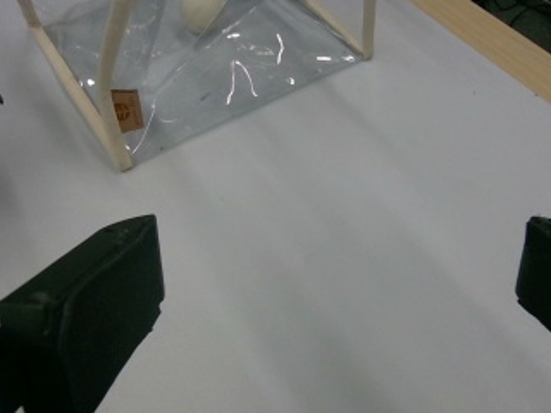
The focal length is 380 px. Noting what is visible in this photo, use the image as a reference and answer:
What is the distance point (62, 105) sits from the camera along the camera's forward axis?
0.33 meters

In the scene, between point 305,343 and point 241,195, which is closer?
point 305,343

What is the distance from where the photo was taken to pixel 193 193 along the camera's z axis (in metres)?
0.28

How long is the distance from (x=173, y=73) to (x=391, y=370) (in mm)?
300

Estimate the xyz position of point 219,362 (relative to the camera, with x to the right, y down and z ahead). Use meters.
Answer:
(-0.032, 0.091, 0.222)

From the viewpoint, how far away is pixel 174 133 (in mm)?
310

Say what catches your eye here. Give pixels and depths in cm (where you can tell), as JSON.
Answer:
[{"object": "ball", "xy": [202, 14]}, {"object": "wooden strip", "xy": [544, 78], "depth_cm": 36.7}, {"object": "bag", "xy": [202, 78], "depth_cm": 34.2}]

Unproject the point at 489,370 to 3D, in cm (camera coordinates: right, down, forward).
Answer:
(12.8, 9.9, 21.3)

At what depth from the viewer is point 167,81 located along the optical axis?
340mm

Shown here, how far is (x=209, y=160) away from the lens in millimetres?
296

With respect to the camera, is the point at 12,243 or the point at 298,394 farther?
the point at 12,243

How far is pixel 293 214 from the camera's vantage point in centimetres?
27.0

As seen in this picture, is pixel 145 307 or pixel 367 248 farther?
pixel 367 248

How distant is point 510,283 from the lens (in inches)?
9.40

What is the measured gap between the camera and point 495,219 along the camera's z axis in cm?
26.3

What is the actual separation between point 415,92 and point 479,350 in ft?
0.73

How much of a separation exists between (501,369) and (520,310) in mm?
42

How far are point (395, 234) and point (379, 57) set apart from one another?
191mm
